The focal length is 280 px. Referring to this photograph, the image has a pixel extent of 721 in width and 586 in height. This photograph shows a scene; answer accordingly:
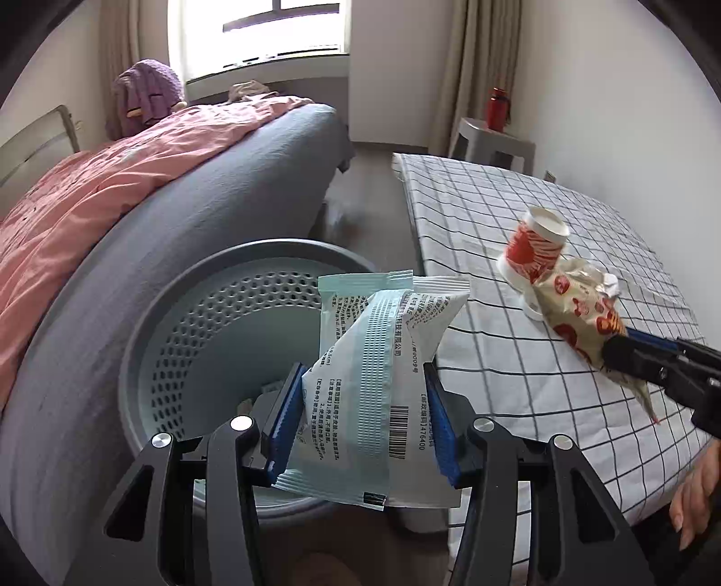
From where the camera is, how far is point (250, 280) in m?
0.30

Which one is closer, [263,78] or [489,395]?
[489,395]

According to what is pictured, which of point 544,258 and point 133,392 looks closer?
point 133,392

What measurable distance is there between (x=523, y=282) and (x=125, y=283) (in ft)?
1.45

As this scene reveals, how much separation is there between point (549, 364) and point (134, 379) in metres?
0.37

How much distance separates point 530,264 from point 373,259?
0.78m

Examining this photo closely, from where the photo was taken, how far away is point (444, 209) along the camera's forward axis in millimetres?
363

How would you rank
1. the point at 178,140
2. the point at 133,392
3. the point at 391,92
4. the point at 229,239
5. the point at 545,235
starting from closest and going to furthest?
1. the point at 133,392
2. the point at 545,235
3. the point at 229,239
4. the point at 178,140
5. the point at 391,92

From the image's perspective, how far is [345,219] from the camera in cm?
117.2

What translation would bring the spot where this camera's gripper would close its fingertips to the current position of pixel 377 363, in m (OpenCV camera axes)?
(0.006, -0.015, -0.033)

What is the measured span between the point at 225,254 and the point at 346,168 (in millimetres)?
1047

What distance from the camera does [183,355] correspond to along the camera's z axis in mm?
259

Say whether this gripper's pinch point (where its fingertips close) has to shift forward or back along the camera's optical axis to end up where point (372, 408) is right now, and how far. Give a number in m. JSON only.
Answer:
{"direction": "back", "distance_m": 0.038}

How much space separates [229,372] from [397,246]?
86.5 centimetres

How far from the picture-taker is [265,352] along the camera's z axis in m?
0.37

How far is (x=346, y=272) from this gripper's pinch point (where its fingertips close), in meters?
0.16

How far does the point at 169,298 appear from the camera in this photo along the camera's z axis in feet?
0.76

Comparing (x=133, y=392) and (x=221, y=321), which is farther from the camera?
(x=221, y=321)

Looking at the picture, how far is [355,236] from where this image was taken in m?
1.09

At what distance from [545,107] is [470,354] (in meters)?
1.54

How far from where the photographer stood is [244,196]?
39.6 centimetres

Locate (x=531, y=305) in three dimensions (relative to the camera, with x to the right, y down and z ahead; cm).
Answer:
(18.1, -0.2, 25.8)

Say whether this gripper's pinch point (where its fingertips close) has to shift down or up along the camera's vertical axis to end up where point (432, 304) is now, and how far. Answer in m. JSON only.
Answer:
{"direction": "up", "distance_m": 0.036}

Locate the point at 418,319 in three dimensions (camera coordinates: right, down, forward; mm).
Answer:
(23, 5, 111)

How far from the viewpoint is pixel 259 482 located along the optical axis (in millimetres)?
63

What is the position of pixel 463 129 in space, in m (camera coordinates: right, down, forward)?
(0.413, -0.722, 0.901)

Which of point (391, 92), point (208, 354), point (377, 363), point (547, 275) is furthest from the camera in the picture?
point (391, 92)
